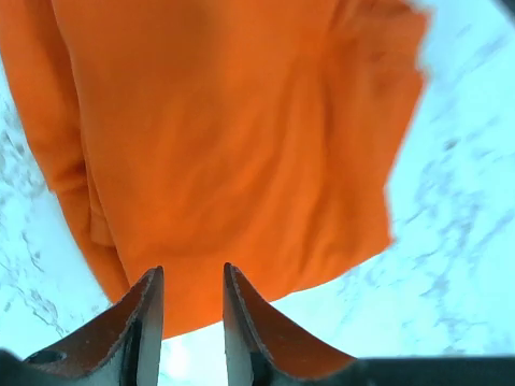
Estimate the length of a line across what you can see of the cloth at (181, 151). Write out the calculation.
True size ≈ 21.7 cm
Opposite edges: (32, 151), (397, 151)
Size in the image = 397 - 32 = 365 px
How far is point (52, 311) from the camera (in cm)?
23.2
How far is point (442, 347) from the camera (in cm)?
35.1
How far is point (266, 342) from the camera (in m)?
0.083
